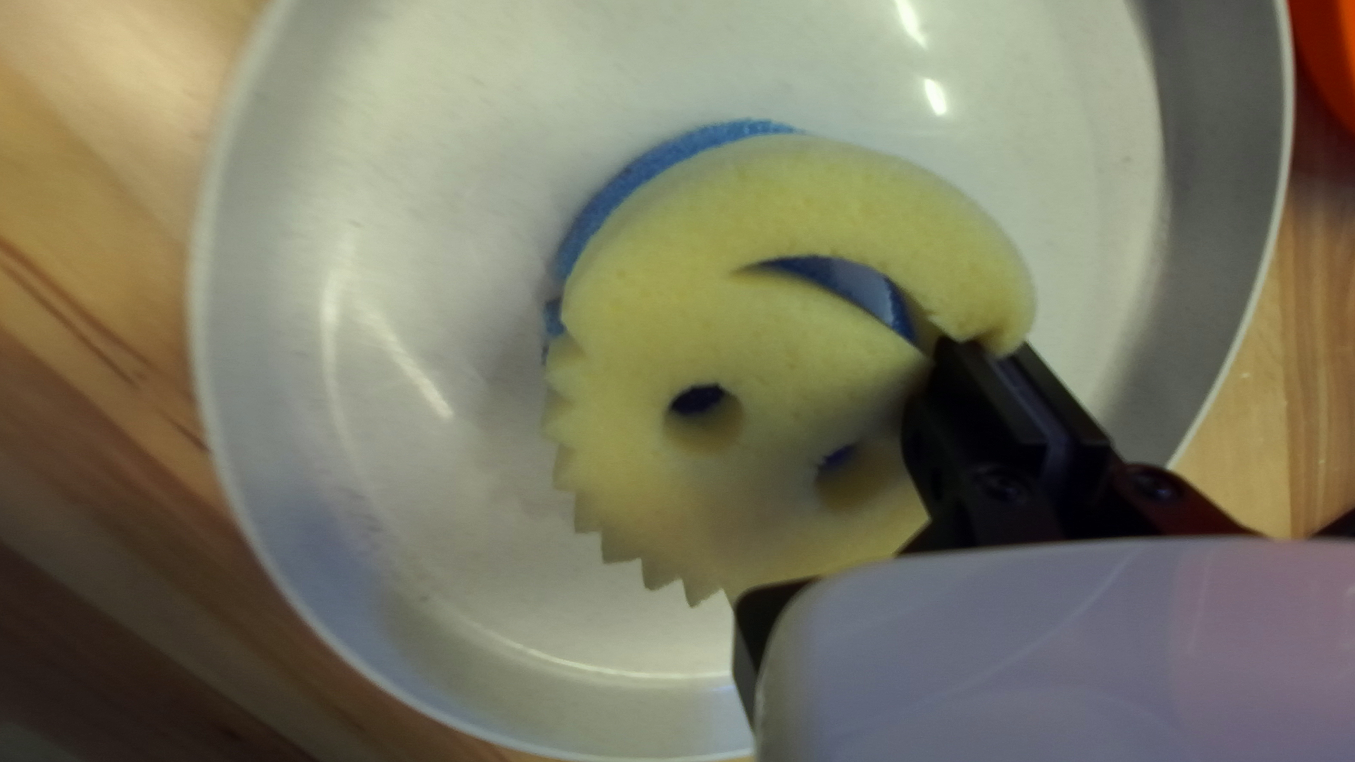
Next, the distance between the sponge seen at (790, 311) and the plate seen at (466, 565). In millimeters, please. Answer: about 105 mm
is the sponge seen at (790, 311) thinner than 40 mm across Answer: no
